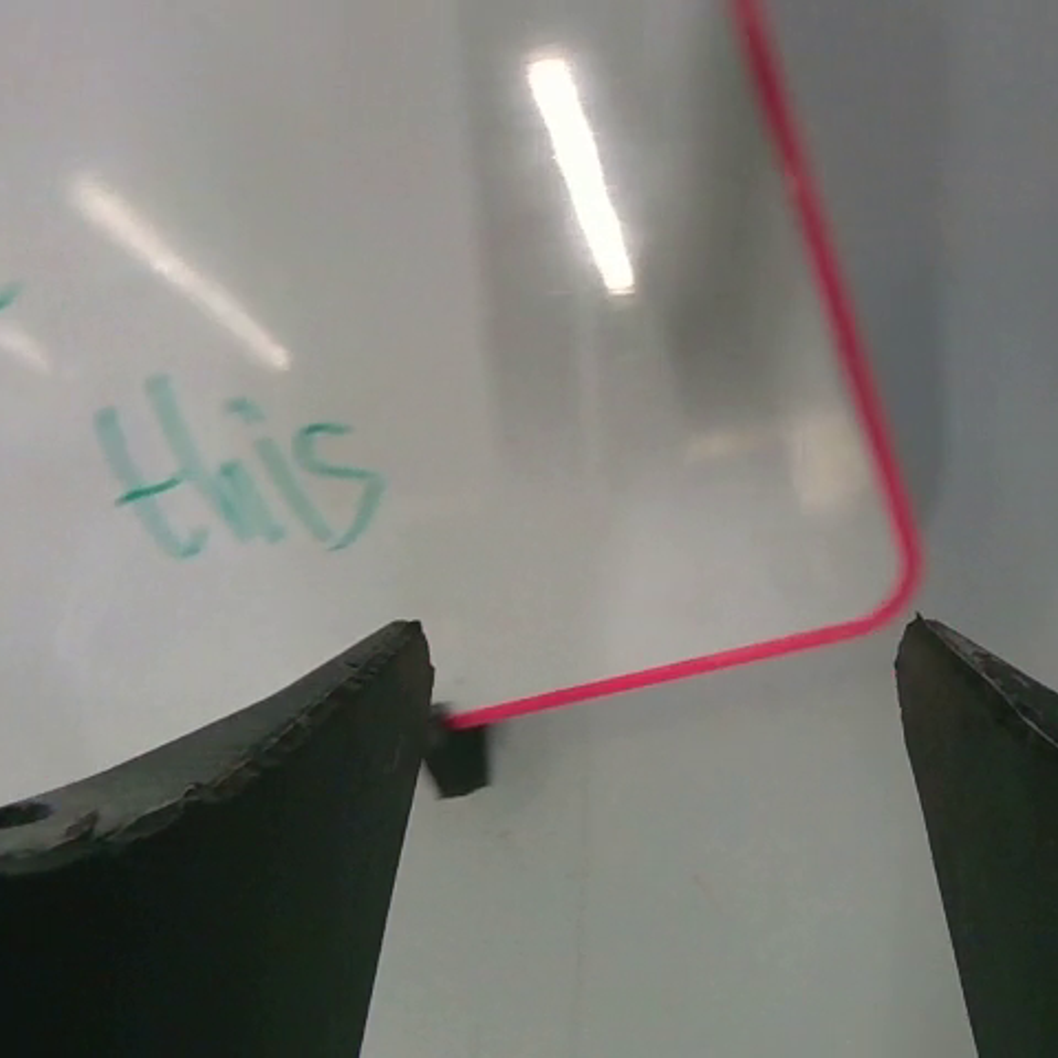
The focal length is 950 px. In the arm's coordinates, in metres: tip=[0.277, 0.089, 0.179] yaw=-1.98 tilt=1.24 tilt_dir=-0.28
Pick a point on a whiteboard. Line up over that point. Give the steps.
Whiteboard: at (287, 325)
Where the gripper would land: (853, 746)
Gap right in the image ≈ -0.122 m
Gap up in the image ≈ 0.102 m
Image right, in the arm's axes = (cos(yaw), sin(yaw)) = (cos(-1.98), sin(-1.98)) = (-0.398, -0.917)
Image up, in the arm's axes = (-sin(yaw), cos(yaw)) = (0.917, -0.398)
Move = gap right × image right + gap up × image up = -0.122 × (-0.398, -0.917) + 0.102 × (0.917, -0.398) = (0.142, 0.071) m
New position = tip + move = (0.277, 0.089) + (0.142, 0.071) = (0.419, 0.160) m
Distance to move = √(0.142² + 0.071²) = 0.159 m
Already lined up (within 0.02 m)? 0.159 ≥ 0.02, so no
